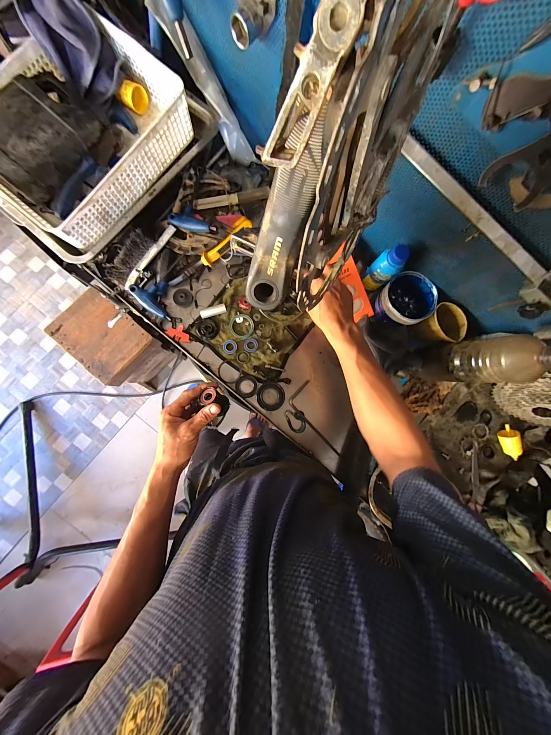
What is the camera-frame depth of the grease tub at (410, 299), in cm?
53.4
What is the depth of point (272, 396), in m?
0.547
